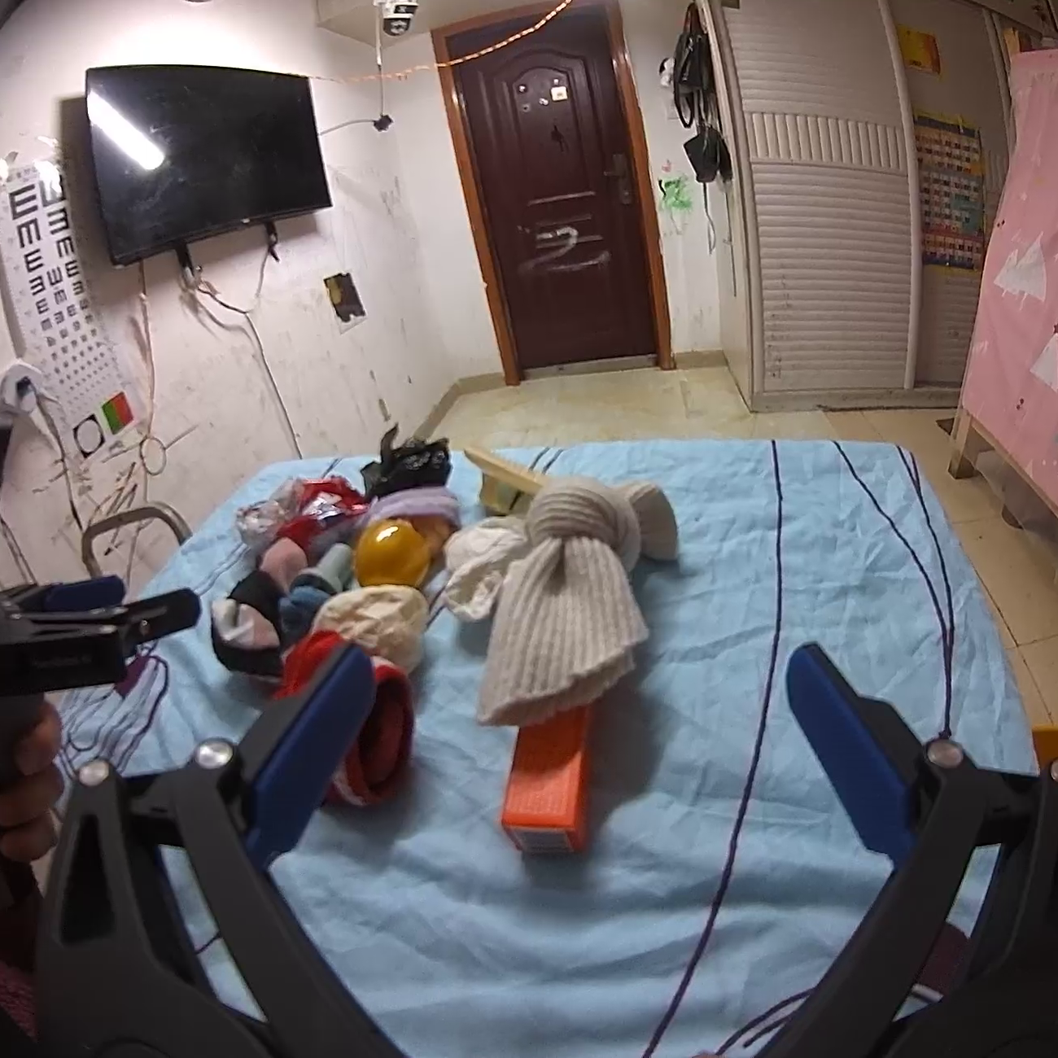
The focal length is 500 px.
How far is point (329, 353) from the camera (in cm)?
154.8
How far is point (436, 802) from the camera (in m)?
0.161
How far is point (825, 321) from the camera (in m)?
1.716
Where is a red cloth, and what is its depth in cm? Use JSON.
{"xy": [374, 769], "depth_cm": 15.5}
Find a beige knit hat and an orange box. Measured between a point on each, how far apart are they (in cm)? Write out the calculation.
Beige knit hat: at (569, 622), depth ≈ 18.0 cm
Orange box: at (546, 795), depth ≈ 13.8 cm
Offset across the image ≈ 4.8 cm
Depth offset = 18.0 - 13.8 = 4.2 cm
Distance = √(offset across the image² + depth offset²) = √(4.8² + 4.2²) = 6.4 cm
